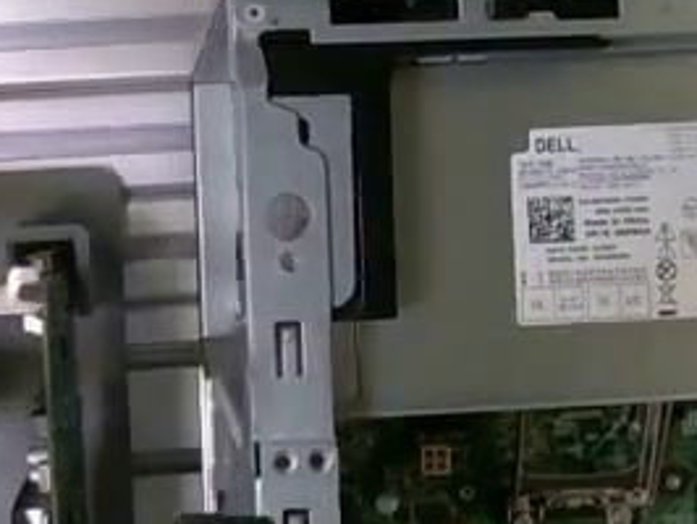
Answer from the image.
Point (478, 368) — depth? Give it in cm.
The camera is 23.4 centimetres from point (478, 368).
Point (17, 14) — depth? Give it in cm.
The camera is 35.9 centimetres from point (17, 14).
Point (470, 423) — depth? Give it in cm.
The camera is 38.2 centimetres from point (470, 423).
Point (98, 297) — depth? Give it in cm.
The camera is 36.5 centimetres from point (98, 297).
Point (281, 108) — depth? Give it in cm.
The camera is 20.8 centimetres from point (281, 108).
Point (43, 255) — depth? Give it in cm.
The camera is 31.9 centimetres from point (43, 255).
the depth at point (478, 119)? Give it in cm.
Approximately 23.1 centimetres.
